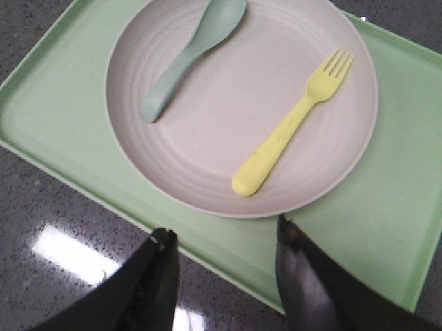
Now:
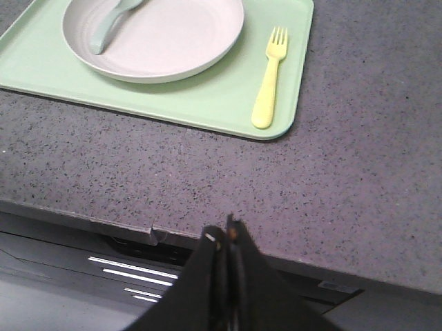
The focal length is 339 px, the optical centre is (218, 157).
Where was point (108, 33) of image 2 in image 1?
[171, 88]
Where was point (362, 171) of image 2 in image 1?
out of view
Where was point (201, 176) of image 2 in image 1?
out of view
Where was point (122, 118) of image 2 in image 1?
hidden
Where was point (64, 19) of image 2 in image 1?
[113, 62]
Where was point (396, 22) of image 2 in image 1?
out of view
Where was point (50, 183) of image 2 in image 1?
out of view
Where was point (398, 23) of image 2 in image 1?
out of view
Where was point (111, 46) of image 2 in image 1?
[170, 111]
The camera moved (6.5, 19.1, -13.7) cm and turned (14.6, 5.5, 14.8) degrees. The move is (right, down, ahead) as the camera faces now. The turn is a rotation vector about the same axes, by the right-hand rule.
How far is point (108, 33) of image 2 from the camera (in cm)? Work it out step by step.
In image 1: (171, 88)
Lens distortion: small
Without the rotation = (171, 88) rotated by (-14.6, -5.5, -14.8) degrees = (133, 193)
Parallax in y = 193 − 33 = 160 px
Pixels from centre = 193 − 157 = 36 px
Depth = (focal length × move down − pixels from centre × move ahead) ÷ parallax = (339 × 19.1 − 36 × (-13.7)) ÷ 160 = (6474.9 − (-493.2)) ÷ 160 = 6968.1 ÷ 160 = 43.6 cm
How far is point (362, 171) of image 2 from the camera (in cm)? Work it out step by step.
In image 1: out of view, so can't triangulate
Depth ≈ 34.1 cm
